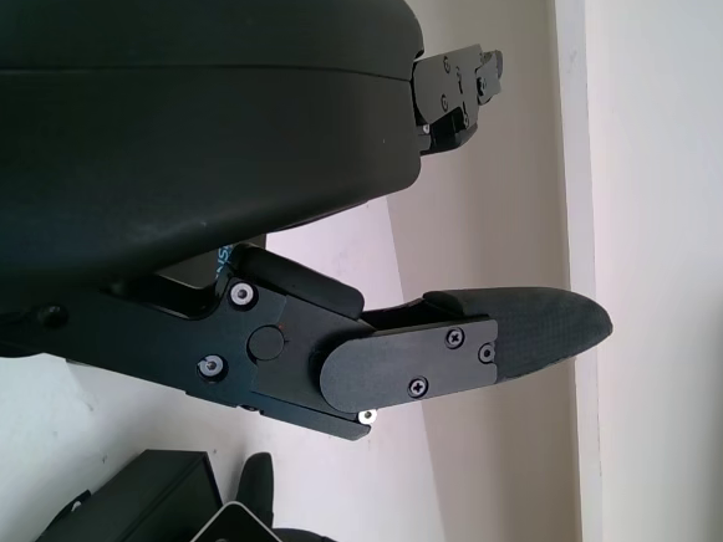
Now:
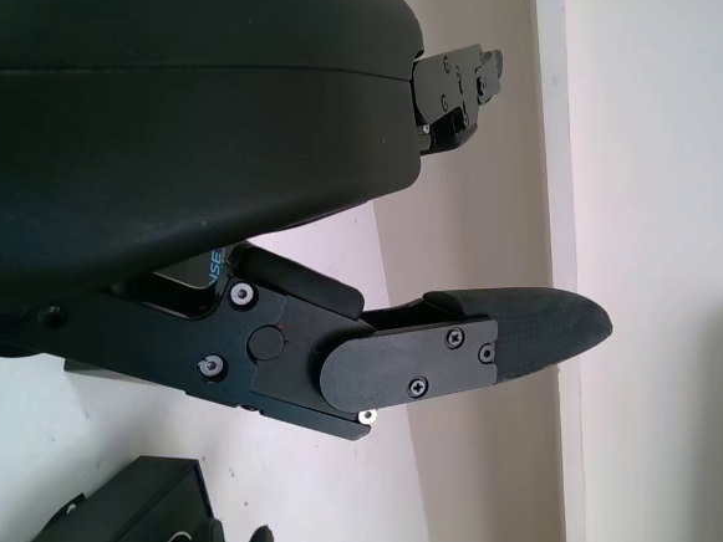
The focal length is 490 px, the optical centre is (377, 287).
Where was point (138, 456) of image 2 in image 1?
[145, 450]
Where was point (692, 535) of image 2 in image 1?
[710, 526]
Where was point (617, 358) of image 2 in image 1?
[635, 347]
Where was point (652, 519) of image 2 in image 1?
[669, 509]
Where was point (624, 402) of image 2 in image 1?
[641, 391]
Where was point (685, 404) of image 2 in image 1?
[704, 393]
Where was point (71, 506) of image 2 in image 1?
[76, 504]
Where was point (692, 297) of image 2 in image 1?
[714, 284]
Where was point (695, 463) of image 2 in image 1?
[714, 453]
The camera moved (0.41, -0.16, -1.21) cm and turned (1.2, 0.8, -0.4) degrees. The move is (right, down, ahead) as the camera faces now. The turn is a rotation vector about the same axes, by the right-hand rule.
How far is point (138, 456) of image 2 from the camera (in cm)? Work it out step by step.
Match in image 1: (145, 450)
Lens distortion: small
With the camera's turn undone = (145, 450) rotated by (-1.2, -0.8, 0.4) degrees = (134, 461)
Disparity in y = 461 - 456 = 5 px, too small to triangulate
Estimated depth: about 24.1 cm
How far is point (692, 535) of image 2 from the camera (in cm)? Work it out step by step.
Match in image 1: (710, 526)
Lens distortion: small
With the camera's turn undone = (710, 526) rotated by (-1.2, -0.8, 0.4) degrees = (702, 539)
Disparity in x = 702 - 692 = 10 px
Pixels from centre = 702 - 377 = 325 px
Depth = (focal length * move right - pixels from centre * move ahead) / disparity = (490 * 0.41 - 325 * (-1.21)) / 10 = (200.9 - (-393.25)) / 10 = 594.15 / 10 = 59.4 cm
